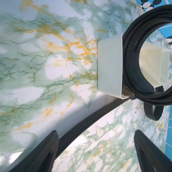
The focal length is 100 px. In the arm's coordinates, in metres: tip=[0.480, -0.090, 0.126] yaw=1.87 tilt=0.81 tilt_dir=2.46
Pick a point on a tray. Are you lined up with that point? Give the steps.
Tray: pixel (110, 66)
Spot straight below the gripper: (56, 107)
Gap right in the picture: about 0.095 m
Gap up in the picture: about 0.071 m
Picture right, in the arm's axes = (cos(yaw), sin(yaw)) = (cos(1.87), sin(1.87)) = (-0.295, 0.956)
Picture up, in the arm's axes = (-sin(yaw), cos(yaw)) = (-0.956, -0.295)
Move = gap right * picture right + gap up * picture up = 0.095 * (-0.295, 0.956) + 0.071 * (-0.956, -0.295) = (-0.096, 0.070) m
Goal = tip + move = (0.480, -0.090) + (-0.096, 0.070) = (0.384, -0.020) m
Distance to move = sqrt((-0.096)^2 + 0.070^2) = 0.119 m
Lined up (within 0.02 m)? 0.119 >= 0.02, so no
